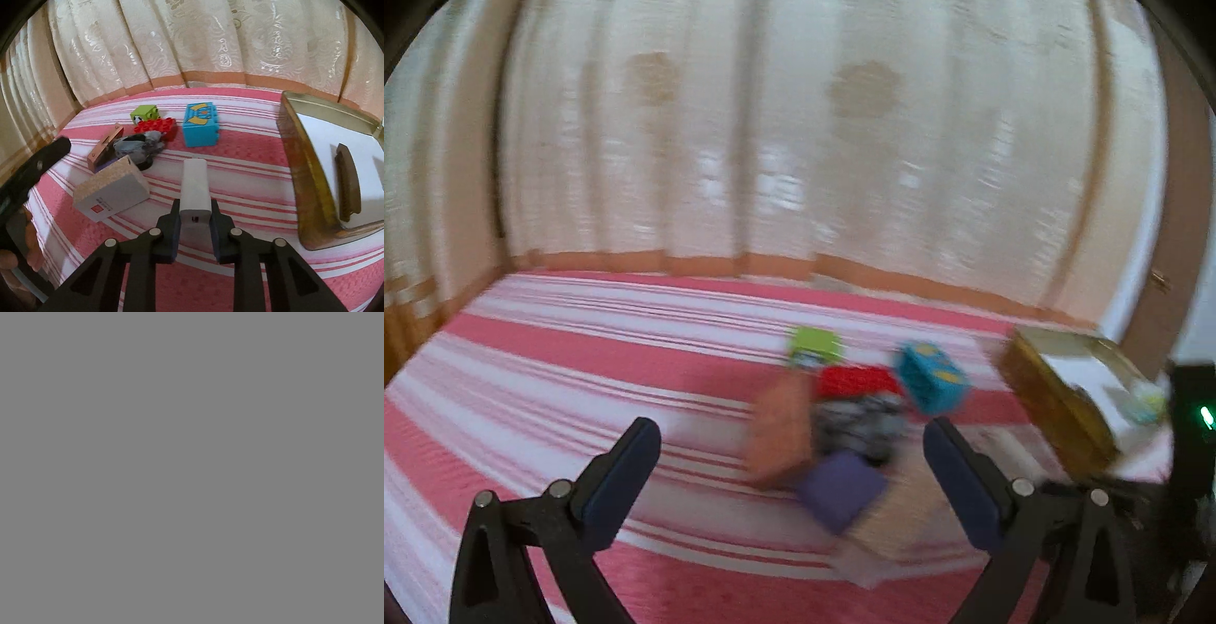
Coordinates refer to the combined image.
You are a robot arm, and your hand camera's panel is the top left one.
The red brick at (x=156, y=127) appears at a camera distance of 19.5 centimetres.
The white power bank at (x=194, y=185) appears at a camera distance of 11.2 centimetres.
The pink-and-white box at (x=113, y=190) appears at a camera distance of 12.0 centimetres.
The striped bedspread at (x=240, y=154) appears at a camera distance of 16.9 centimetres.
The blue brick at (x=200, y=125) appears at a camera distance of 16.5 centimetres.
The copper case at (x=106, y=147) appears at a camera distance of 17.2 centimetres.
